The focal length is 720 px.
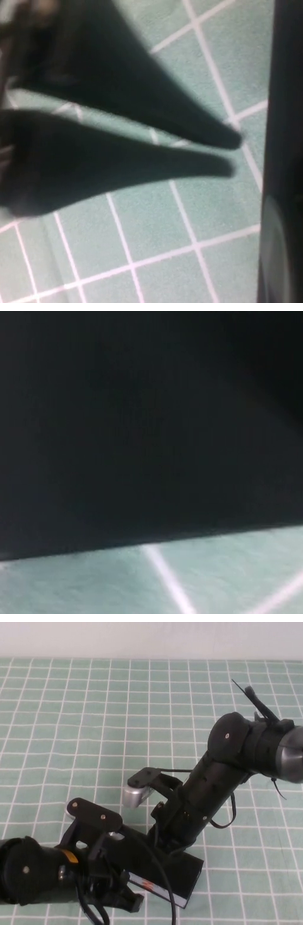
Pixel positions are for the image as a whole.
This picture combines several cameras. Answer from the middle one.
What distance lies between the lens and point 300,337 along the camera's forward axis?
0.17 metres

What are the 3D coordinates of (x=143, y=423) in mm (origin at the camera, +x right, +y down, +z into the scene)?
(-2, -8, 157)

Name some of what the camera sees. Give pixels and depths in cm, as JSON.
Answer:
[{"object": "black case", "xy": [140, 340], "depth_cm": 16.0}]

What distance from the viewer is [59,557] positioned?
149 millimetres

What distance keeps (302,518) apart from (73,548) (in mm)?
53

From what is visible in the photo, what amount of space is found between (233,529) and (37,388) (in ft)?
0.17

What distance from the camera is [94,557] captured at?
0.15 m

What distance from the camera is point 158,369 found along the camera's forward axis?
0.16 metres

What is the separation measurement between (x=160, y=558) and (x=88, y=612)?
1.9 centimetres

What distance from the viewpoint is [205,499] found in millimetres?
159

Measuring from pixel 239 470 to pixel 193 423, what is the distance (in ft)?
0.05

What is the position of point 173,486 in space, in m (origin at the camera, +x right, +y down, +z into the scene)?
(0.005, 0.005, 0.157)

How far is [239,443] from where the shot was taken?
163 millimetres

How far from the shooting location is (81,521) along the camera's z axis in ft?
0.49

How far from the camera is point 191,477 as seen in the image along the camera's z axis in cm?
15.8
